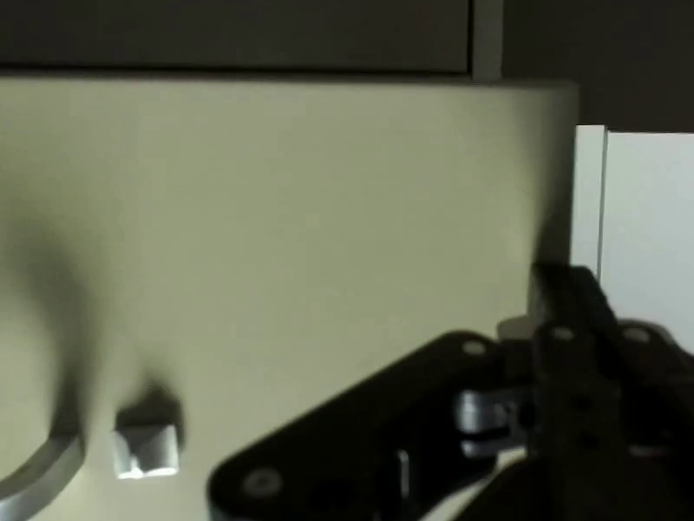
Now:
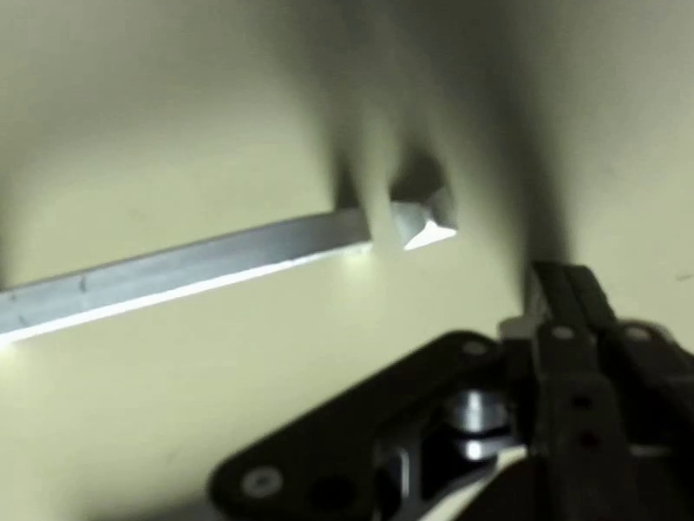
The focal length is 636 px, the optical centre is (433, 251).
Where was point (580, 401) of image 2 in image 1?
on the gripper
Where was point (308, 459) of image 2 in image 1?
on the gripper
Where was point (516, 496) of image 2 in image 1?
on the gripper
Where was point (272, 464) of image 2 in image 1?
on the gripper
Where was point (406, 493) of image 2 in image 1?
on the gripper
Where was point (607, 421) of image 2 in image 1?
on the gripper
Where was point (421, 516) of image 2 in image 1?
moved
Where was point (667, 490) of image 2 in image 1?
on the gripper
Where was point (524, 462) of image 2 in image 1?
on the gripper
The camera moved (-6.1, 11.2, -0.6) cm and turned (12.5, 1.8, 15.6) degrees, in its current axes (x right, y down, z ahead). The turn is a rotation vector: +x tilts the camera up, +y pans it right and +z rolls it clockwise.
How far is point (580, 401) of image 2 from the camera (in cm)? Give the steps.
In image 1: it moves with the camera, so can't triangulate
Estimated depth ≈ 9.7 cm
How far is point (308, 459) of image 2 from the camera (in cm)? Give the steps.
In image 1: it moves with the camera, so can't triangulate
Estimated depth ≈ 9.0 cm
